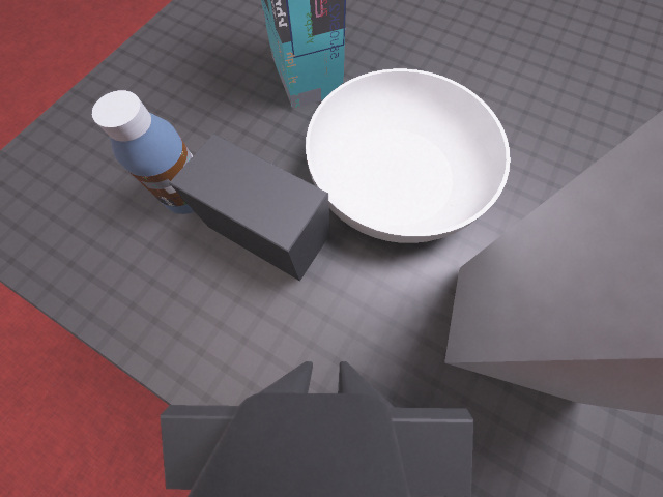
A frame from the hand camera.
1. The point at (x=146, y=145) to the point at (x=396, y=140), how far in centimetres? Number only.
21.6
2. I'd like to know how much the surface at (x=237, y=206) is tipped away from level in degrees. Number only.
0
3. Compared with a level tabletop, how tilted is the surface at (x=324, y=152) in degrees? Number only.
49
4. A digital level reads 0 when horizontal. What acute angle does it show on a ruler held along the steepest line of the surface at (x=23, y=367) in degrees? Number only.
0
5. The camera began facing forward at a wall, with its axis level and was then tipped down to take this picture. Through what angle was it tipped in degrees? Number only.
69
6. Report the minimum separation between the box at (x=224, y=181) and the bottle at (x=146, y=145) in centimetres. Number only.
1.7
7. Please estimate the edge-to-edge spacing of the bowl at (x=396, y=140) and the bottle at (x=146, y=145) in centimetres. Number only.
9.3
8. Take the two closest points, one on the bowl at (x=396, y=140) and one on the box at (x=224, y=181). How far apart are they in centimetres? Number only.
0.5
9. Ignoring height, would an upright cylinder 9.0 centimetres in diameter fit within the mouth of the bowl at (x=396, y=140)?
Yes.
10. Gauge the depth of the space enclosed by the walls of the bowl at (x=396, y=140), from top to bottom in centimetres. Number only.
4.4
